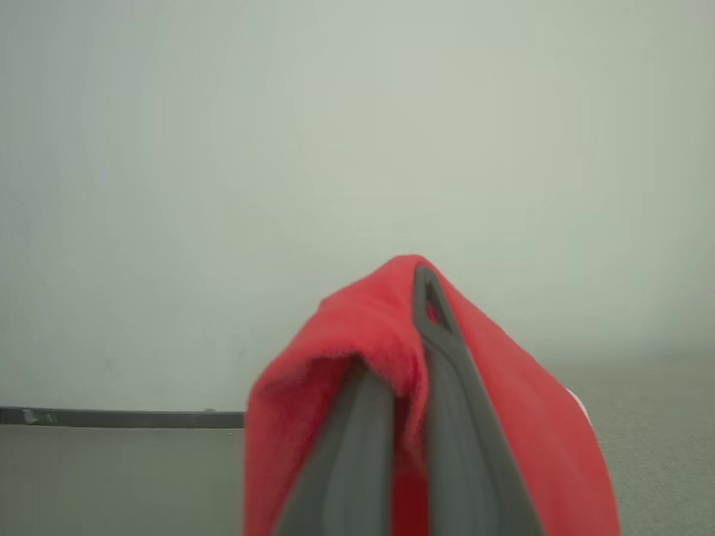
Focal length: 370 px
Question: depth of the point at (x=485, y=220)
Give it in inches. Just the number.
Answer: 27

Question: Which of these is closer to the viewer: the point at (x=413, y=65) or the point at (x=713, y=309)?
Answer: point at (x=413, y=65)

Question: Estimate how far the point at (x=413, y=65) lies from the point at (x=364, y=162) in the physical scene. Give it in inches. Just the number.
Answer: 7

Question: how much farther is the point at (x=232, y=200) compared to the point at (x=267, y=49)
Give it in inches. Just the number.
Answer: 4

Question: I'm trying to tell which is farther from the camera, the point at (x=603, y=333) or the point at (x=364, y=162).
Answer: point at (x=603, y=333)

